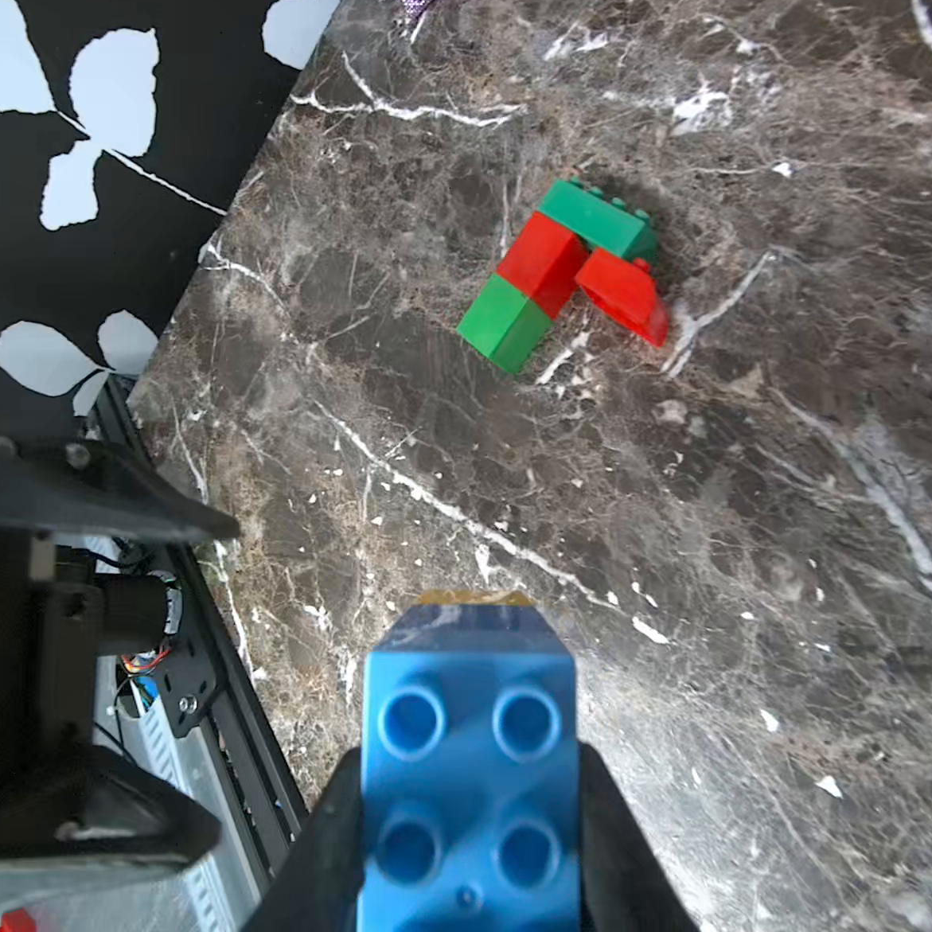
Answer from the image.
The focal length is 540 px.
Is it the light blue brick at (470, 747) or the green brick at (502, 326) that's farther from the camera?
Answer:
the green brick
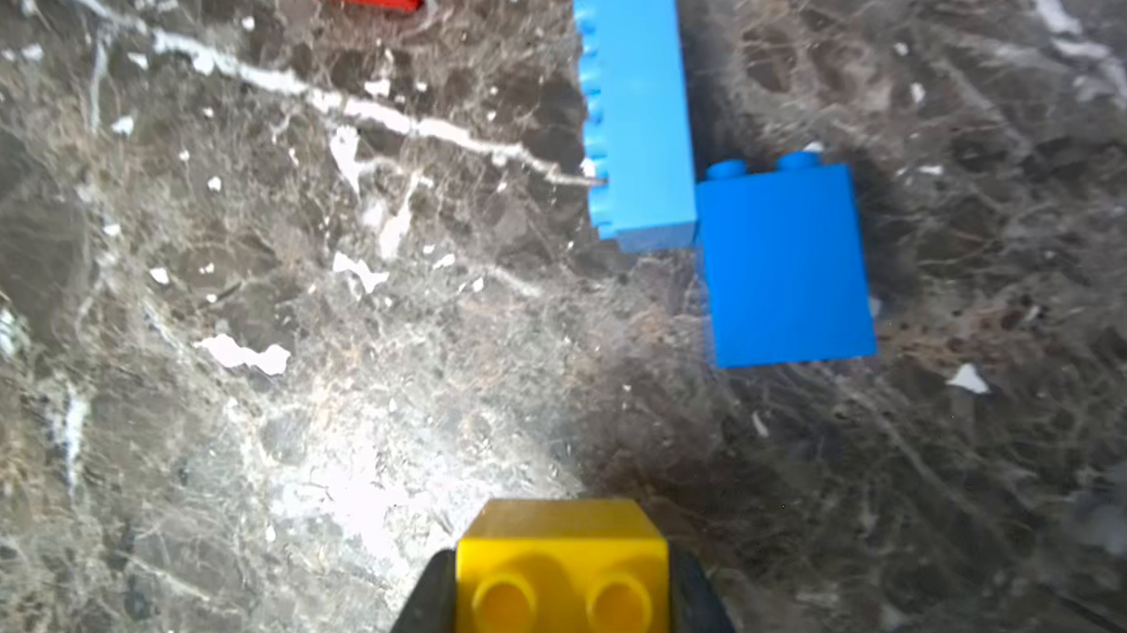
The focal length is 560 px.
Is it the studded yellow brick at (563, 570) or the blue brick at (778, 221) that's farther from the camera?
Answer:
the blue brick
